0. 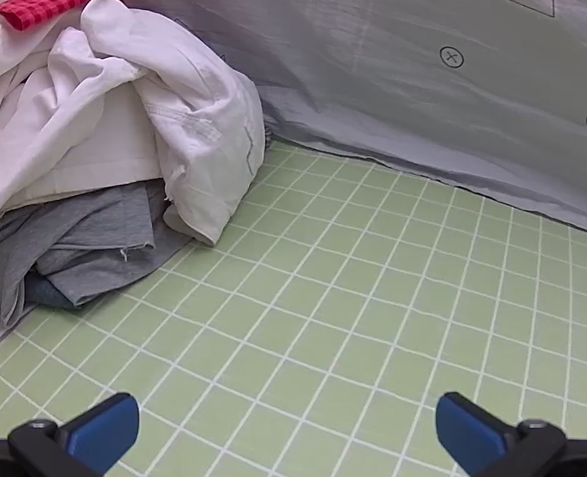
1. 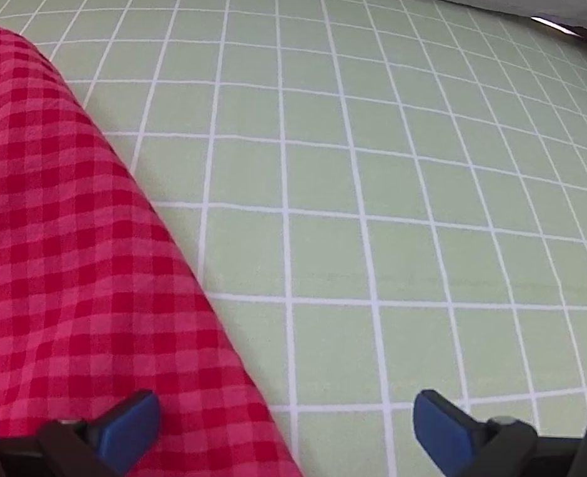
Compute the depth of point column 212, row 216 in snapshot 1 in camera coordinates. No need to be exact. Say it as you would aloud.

Twenty-one centimetres.

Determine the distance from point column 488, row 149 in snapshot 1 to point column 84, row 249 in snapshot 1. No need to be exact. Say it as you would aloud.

Twenty-four centimetres.

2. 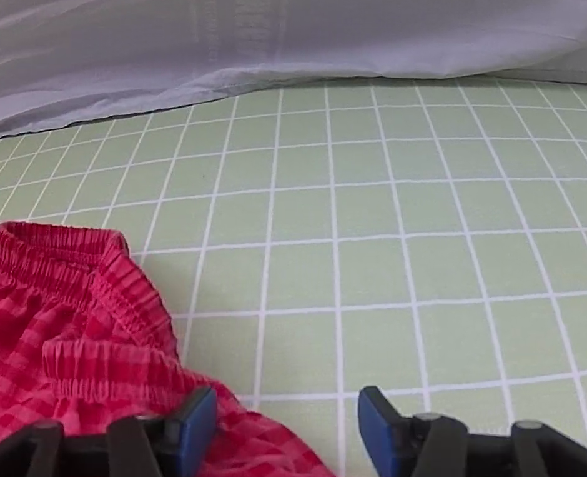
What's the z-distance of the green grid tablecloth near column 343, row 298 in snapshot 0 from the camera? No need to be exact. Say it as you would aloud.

Forty centimetres.

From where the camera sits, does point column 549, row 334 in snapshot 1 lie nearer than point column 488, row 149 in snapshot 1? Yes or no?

Yes.

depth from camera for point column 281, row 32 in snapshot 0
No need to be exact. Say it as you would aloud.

Fifty-eight centimetres.

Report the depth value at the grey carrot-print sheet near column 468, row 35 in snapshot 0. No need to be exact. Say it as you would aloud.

Forty-six centimetres.

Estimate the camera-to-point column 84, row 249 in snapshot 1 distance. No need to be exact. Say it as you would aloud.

Seventeen centimetres.

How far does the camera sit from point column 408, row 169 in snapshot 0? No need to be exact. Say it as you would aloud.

Fifty-eight centimetres.

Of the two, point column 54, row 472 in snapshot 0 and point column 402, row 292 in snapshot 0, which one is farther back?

Point column 402, row 292 in snapshot 0.

